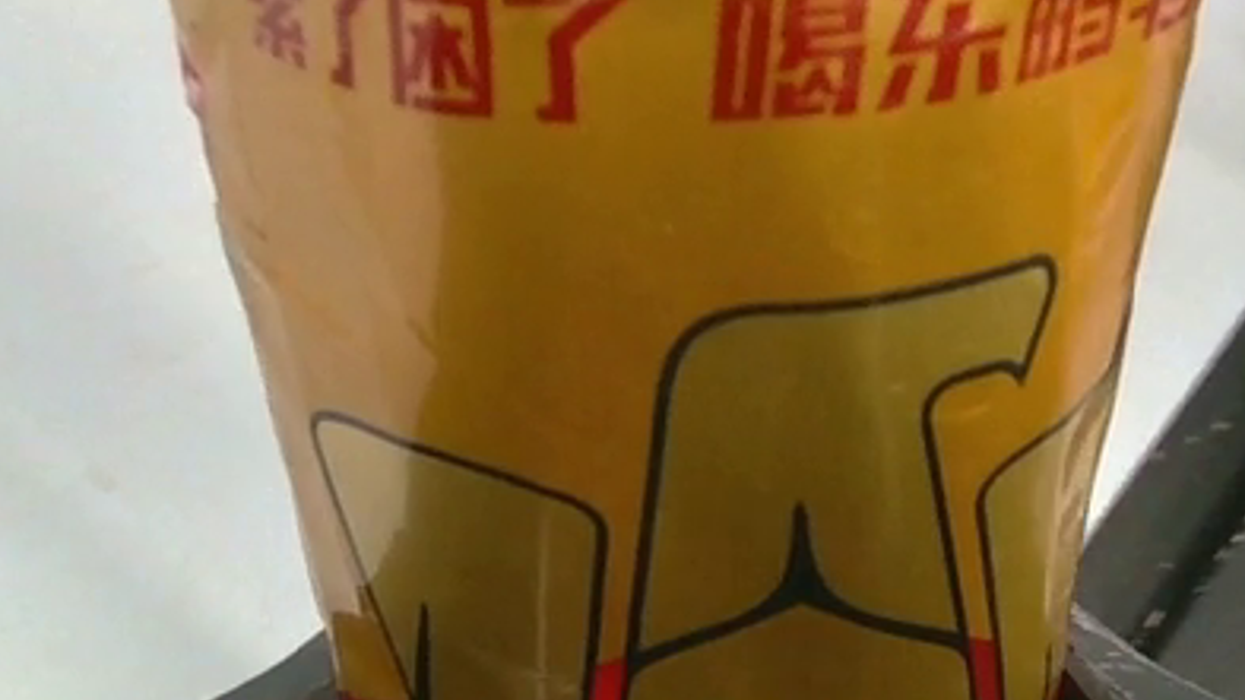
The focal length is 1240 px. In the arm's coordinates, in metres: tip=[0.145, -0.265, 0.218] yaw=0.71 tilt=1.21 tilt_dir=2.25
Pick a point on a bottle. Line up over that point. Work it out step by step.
Bottle: pixel (682, 58)
Going straight down, the gripper lands at: (724, 593)
Offset right in the image ≈ -0.009 m
Offset up in the image ≈ 0.006 m
Image right, in the arm's axes = (cos(yaw), sin(yaw)) = (cos(0.71), sin(0.71)) = (0.758, 0.652)
Image up, in the arm's axes = (-sin(yaw), cos(yaw)) = (-0.652, 0.758)
Move = offset right × image right + offset up × image up = -0.009 × (0.758, 0.652) + 0.006 × (-0.652, 0.758) = (-0.011, -0.001) m
Target = tip + move = (0.145, -0.265) + (-0.011, -0.001) = (0.134, -0.266) m
Distance to move = √((-0.011)² + (-0.001)²) = 0.011 m
Lined up before moving (within 0.02 m)? 0.011 < 0.02, so yes
